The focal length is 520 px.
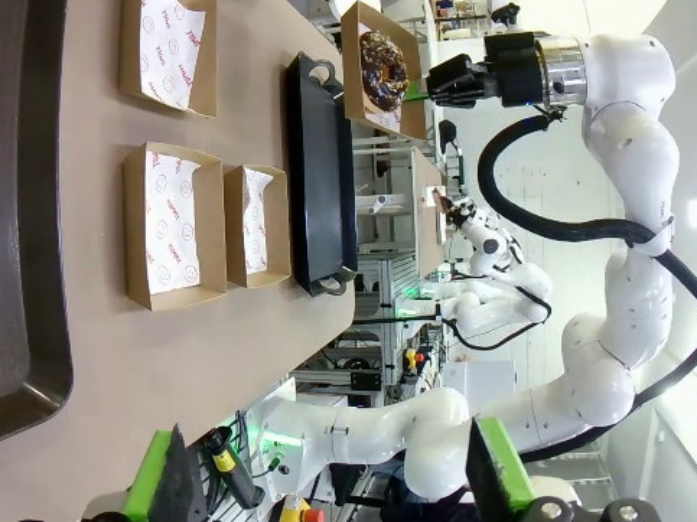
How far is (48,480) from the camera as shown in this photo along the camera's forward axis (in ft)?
1.032

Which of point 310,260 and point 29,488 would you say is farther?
point 310,260

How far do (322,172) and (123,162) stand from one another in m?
0.526

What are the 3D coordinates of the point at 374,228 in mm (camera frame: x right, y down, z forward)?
(153, -191, 3071)

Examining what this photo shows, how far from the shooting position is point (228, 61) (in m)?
0.602

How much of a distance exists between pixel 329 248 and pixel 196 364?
1.492 feet

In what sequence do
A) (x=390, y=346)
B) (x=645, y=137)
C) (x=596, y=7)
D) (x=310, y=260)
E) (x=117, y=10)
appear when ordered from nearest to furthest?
(x=117, y=10), (x=645, y=137), (x=310, y=260), (x=390, y=346), (x=596, y=7)

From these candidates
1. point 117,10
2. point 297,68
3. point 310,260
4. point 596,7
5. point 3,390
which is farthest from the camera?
point 596,7

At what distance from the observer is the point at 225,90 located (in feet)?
1.954

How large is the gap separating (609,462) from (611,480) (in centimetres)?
19.6

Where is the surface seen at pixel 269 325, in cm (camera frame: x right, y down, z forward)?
(-10.8, 8.8, 70.4)

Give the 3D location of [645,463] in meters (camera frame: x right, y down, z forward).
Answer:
(2.324, 1.569, 3.400)

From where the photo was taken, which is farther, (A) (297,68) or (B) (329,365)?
(B) (329,365)

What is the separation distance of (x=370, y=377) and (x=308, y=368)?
0.313 meters

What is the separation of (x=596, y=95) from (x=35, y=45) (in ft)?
1.905

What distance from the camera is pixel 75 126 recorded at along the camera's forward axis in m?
0.361

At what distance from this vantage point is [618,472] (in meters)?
3.983

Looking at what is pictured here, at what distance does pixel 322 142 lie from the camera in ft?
3.031

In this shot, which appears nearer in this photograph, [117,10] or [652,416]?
[117,10]

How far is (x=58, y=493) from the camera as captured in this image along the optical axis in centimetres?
32.1

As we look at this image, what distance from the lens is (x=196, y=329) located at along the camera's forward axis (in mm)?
530

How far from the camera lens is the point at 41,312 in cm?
31.3

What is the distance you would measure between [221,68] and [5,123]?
1.093ft
